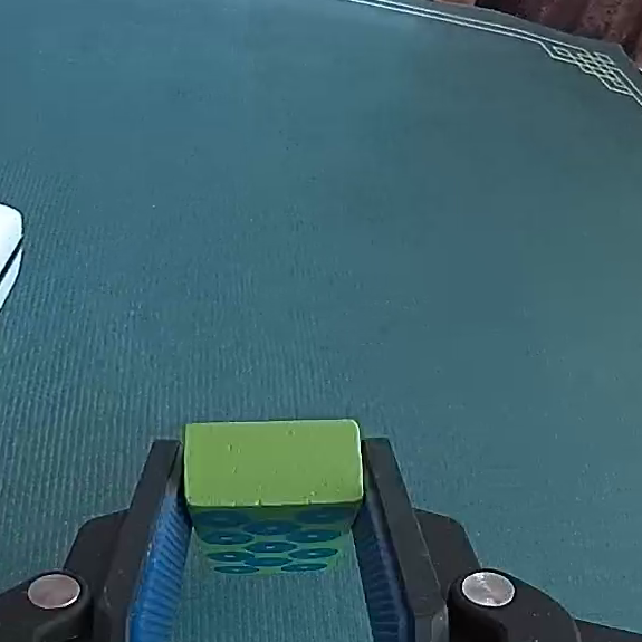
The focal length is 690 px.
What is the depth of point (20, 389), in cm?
20.2
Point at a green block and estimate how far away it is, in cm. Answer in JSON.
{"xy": [238, 465], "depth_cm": 10.8}
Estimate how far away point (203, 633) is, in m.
0.162
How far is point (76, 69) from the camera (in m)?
0.336
